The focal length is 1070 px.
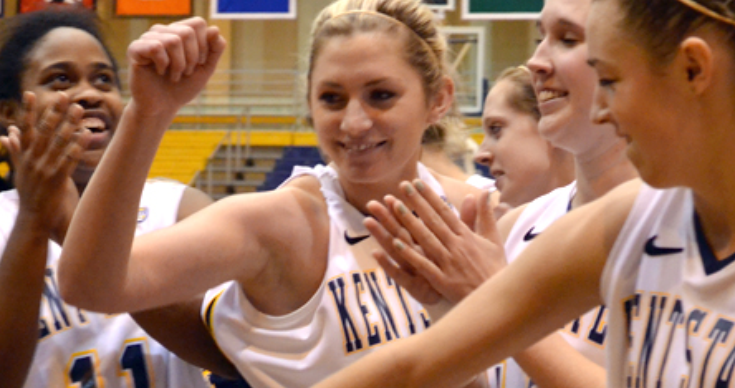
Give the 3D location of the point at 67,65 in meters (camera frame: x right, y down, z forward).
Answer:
(-0.77, -0.33, 2.72)

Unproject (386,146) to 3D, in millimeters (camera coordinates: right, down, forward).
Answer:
(42, -105, 2382)

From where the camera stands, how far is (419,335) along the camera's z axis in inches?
61.5

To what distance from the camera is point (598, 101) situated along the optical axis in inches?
61.2

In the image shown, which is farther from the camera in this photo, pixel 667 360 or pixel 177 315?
pixel 177 315

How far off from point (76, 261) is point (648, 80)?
3.40 feet

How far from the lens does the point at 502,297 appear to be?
157 cm

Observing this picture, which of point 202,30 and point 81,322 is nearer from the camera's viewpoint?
point 202,30

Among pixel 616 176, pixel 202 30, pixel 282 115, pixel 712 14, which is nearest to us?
pixel 712 14

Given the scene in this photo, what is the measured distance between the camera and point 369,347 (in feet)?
7.43

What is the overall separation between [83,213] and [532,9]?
11.4 meters

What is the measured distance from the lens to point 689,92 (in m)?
1.47

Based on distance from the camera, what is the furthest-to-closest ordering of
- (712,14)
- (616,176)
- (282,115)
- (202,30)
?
(282,115) > (616,176) > (202,30) > (712,14)

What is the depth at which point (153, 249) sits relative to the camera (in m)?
2.02

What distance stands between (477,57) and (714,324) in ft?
41.8

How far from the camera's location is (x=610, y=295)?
161cm

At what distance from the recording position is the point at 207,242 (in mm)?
2081

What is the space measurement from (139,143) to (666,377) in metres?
0.98

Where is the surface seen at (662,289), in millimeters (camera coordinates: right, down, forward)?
(428, 138, 1557)

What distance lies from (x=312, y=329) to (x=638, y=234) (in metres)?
0.88

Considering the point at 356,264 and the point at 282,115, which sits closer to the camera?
the point at 356,264

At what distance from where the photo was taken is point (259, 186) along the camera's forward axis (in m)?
14.1

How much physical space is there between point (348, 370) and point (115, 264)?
1.91ft
